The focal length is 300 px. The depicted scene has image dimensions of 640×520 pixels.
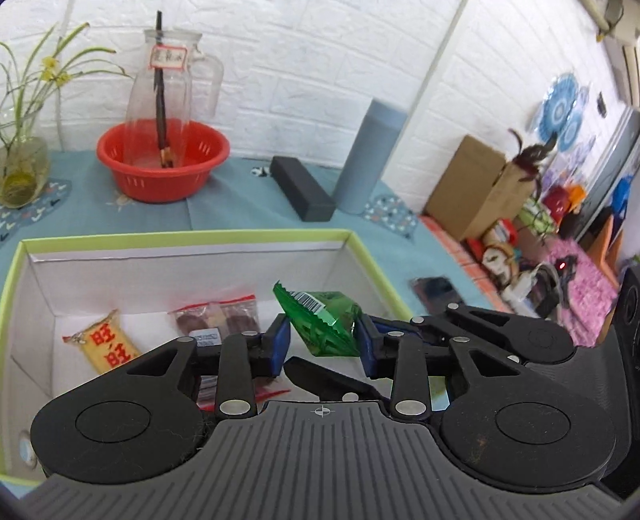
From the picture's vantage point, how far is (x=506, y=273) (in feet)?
2.20

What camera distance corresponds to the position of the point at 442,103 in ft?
1.96

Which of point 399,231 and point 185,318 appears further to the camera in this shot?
point 399,231

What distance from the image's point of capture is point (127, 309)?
212mm

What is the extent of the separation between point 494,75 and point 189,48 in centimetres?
70.3

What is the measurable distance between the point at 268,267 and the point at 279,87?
34.9 centimetres

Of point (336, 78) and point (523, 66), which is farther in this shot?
point (523, 66)

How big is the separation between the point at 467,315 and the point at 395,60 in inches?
20.45

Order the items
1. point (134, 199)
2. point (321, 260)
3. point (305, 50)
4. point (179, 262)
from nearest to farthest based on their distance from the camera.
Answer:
point (179, 262) < point (321, 260) < point (134, 199) < point (305, 50)

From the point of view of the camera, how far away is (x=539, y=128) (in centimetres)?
80.1

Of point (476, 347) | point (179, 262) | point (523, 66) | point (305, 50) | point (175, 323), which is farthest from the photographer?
point (523, 66)

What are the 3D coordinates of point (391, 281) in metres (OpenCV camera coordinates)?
(0.087, 0.040, 0.389)

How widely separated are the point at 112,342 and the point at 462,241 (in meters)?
0.79

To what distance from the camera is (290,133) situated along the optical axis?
0.52 metres

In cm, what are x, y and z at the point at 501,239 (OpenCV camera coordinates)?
(48.5, -3.3, 72.5)

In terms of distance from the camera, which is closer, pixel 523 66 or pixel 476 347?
pixel 476 347

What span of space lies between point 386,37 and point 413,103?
0.554 ft

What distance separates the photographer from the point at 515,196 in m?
0.71

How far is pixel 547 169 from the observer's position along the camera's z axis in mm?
1016

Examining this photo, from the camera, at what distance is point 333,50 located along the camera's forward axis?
42.9 cm

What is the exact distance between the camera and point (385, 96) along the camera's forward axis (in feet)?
1.75

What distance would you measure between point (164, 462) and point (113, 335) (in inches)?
7.35

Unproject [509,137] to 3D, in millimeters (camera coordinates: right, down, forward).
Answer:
(583, -363, 772)
